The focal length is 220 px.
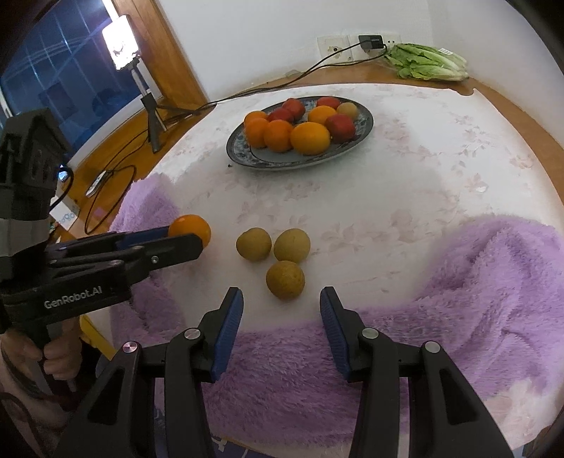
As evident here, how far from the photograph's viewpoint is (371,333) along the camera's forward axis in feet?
0.243

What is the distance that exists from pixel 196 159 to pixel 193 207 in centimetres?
11.1

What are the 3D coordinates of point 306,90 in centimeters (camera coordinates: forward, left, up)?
(35.8, -4.7, 29.2)

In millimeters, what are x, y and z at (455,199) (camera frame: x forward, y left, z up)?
(140, -148, 33)

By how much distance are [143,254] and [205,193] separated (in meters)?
0.138

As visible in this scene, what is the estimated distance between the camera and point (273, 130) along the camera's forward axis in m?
0.204

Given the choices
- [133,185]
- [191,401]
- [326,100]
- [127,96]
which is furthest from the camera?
[127,96]

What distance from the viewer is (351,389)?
76mm

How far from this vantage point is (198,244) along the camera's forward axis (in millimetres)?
140

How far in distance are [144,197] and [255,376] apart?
0.244 meters

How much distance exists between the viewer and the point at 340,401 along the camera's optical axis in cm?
7.3

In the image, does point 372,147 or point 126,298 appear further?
point 372,147

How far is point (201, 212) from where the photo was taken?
0.698 feet

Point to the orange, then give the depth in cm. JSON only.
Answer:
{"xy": [190, 227], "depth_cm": 15.0}

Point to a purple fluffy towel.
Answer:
[494, 282]

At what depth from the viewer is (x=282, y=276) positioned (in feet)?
0.421

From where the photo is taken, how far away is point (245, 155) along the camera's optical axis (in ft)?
0.775

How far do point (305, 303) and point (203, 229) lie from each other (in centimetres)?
9.1

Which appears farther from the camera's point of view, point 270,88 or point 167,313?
point 270,88
